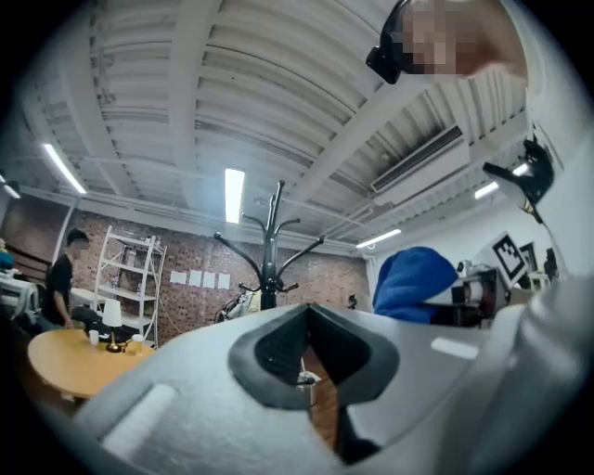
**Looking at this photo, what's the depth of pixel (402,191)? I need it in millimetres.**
Approx. 1665 millimetres.

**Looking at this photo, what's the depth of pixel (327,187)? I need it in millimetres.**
Approx. 2070 millimetres.

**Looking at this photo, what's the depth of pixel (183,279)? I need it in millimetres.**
Approx. 1895 millimetres.

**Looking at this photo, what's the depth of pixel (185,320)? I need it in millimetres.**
Approx. 1680 millimetres.

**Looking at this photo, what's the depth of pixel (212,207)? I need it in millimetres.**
Approx. 2423 millimetres.

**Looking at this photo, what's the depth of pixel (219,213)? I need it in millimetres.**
Approx. 2456 millimetres.

